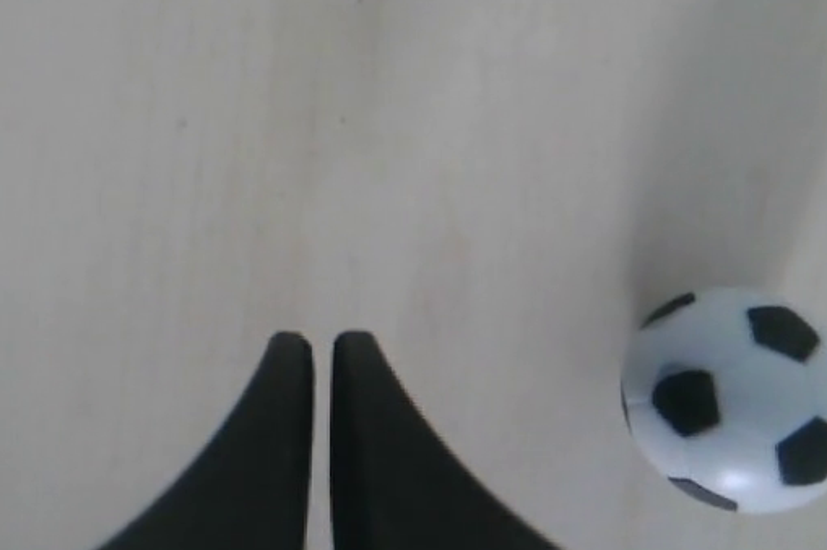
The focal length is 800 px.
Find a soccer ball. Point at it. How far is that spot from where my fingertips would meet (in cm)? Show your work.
Where the fingertips would meet: pixel (328, 390), depth ≈ 12.0 cm
Soccer ball: pixel (736, 390), depth ≈ 11.6 cm
Ahead = object depth − fingertip depth = 11.6 − 12.0 = -0.4 cm
Right of the fingertips ≈ 5.9 cm
Down from the fingertips ≈ -0.1 cm
Straight-line distance = √(ahead² + right² + down²) = √((-0.4)² + 5.9² + (-0.1)²) = 5.9 cm
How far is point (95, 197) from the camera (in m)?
0.136
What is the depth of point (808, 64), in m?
0.143
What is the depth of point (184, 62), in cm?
13.3
